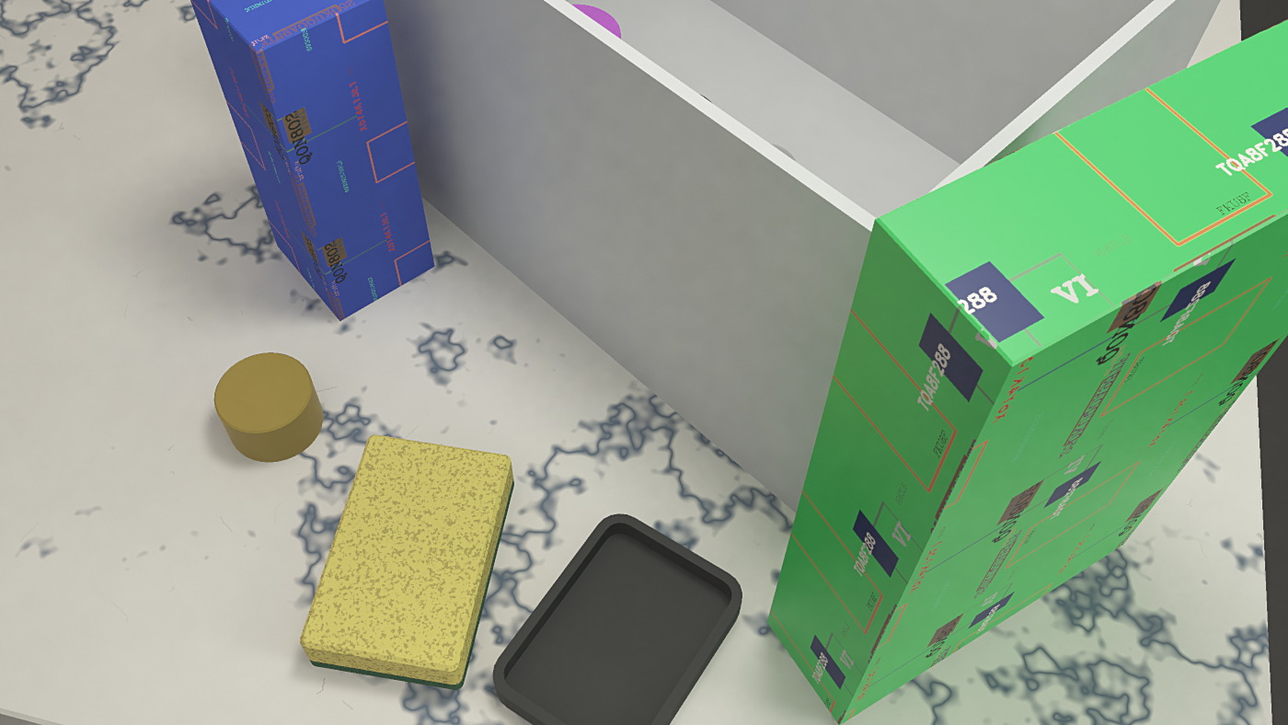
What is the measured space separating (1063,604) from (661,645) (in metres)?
0.198

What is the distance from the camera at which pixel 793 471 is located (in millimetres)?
597

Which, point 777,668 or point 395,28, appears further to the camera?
point 395,28

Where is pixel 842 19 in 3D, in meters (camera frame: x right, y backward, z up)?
(0.123, -0.757, 0.212)

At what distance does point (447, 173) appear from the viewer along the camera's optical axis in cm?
68.8

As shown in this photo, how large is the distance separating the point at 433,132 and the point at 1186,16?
37.8cm

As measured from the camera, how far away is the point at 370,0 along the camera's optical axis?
21.41 inches

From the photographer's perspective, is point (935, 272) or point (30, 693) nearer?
point (935, 272)

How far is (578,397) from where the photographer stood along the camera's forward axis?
65.9cm

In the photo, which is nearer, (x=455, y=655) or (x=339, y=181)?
(x=455, y=655)

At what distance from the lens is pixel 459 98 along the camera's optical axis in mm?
620

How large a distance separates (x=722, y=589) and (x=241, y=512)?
0.801 ft

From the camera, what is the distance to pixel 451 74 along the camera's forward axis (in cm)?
61.1

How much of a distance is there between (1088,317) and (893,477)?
3.92 inches

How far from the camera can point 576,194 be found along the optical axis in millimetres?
590

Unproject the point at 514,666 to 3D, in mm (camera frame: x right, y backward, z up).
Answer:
(-60, -571, -142)

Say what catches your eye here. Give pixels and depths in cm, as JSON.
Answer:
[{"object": "cylinder", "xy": [269, 407], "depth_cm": 61.5}, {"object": "sponge", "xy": [410, 563], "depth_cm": 57.3}]

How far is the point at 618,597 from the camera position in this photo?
1.940ft
